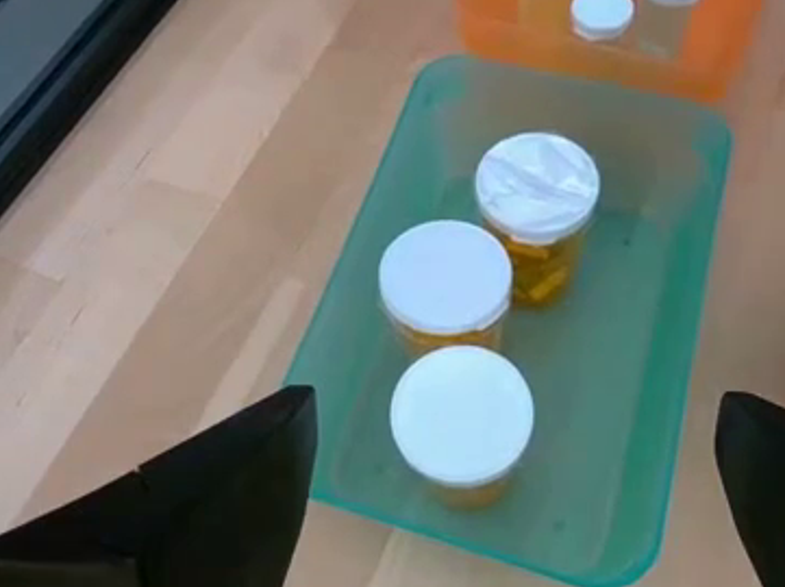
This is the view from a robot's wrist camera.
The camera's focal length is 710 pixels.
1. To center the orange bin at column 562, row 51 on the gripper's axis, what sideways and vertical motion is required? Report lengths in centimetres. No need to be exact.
4 cm to the right / 5 cm up.
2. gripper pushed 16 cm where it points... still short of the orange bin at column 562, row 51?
Yes.
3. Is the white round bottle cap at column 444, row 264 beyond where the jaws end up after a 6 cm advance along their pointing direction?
Yes.
